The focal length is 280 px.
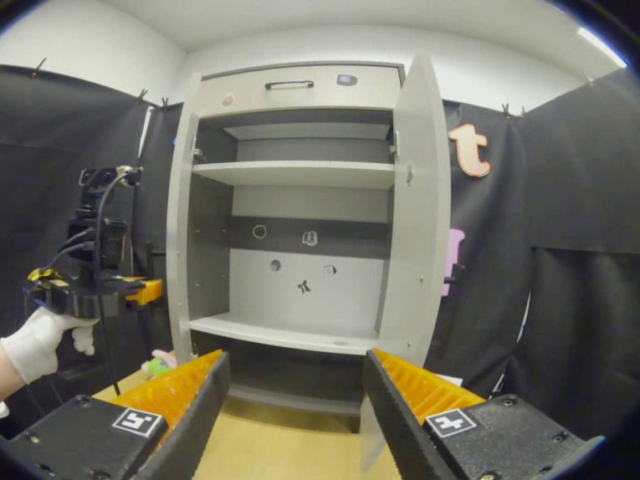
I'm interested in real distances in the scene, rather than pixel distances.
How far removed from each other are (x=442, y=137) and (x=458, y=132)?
3.471 feet

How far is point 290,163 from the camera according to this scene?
57.4 centimetres

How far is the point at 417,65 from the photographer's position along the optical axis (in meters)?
0.290

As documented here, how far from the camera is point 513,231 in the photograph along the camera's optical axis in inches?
40.20

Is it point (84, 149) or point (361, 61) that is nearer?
point (361, 61)

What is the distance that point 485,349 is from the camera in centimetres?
102.3

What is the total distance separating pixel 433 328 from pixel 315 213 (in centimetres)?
68.5

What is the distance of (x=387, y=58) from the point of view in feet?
3.775

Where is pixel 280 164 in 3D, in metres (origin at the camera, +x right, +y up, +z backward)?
(-0.084, 0.192, -0.572)

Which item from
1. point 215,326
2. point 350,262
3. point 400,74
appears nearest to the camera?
point 400,74

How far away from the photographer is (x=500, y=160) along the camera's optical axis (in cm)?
103.8

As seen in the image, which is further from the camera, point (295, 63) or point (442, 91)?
point (442, 91)

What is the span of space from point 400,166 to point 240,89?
460 millimetres

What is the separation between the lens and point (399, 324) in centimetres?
40.9

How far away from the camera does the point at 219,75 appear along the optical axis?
581 mm

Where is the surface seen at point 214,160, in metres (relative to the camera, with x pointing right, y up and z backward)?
(-0.311, 0.277, -0.733)

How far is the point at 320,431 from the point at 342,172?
871 mm

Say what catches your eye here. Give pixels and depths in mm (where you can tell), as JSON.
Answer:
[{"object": "grey shoe cabinet", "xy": [300, 321], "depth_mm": 869}, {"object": "wooden floor", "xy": [276, 464]}, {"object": "drawer", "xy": [293, 84], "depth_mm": 561}]
